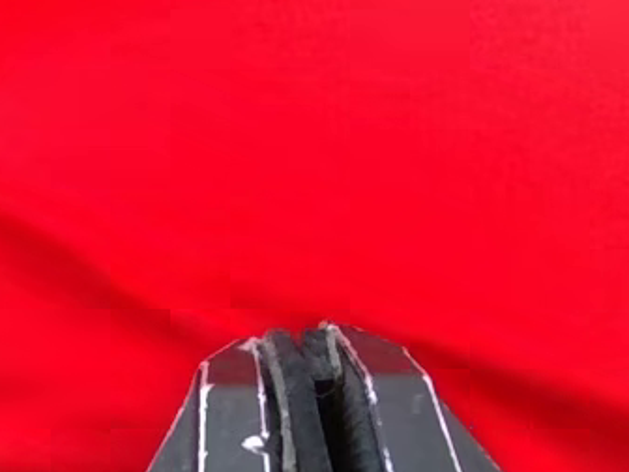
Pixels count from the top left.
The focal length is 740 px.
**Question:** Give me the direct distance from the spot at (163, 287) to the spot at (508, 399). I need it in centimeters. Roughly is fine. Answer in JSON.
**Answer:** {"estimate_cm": 5}

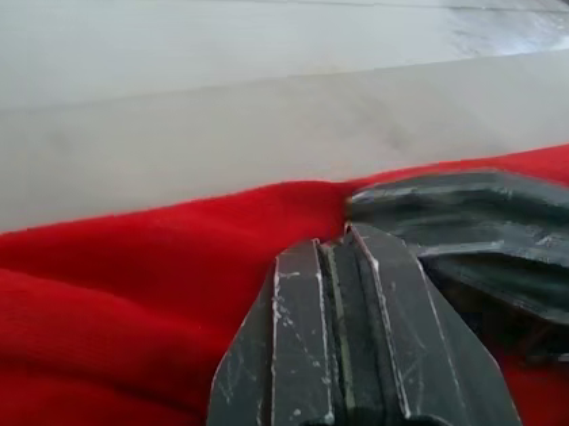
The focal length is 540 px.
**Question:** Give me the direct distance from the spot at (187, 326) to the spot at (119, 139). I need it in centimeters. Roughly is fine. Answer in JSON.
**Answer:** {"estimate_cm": 5}

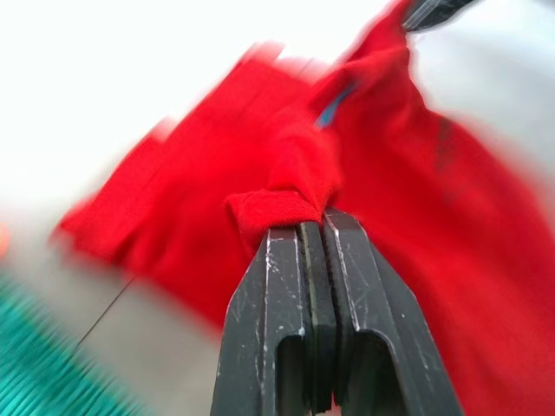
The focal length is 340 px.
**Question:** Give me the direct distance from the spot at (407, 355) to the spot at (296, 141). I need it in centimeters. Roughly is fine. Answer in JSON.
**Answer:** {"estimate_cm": 7}

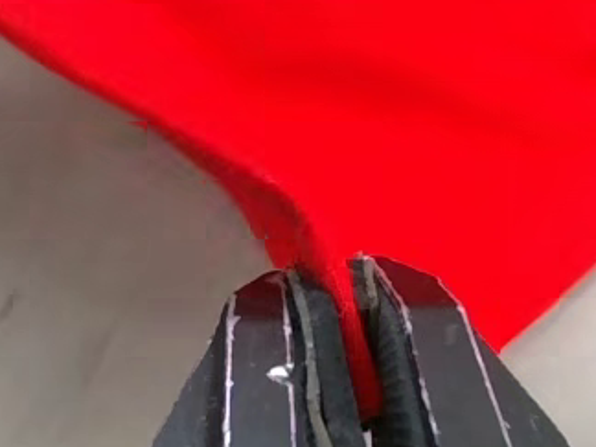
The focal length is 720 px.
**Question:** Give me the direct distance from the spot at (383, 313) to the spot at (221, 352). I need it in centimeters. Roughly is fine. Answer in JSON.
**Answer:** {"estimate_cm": 2}

